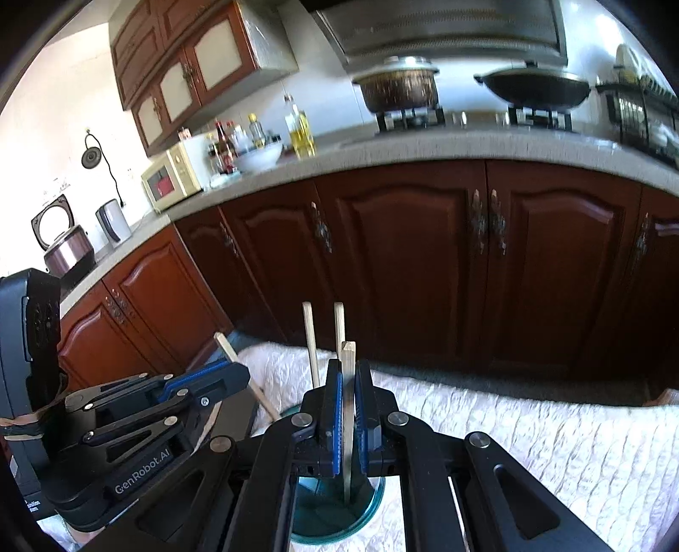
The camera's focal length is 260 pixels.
Question: Find the cream microwave and give the pixel.
Answer: (172,181)

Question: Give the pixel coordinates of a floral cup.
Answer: This photo doesn't show any floral cup.

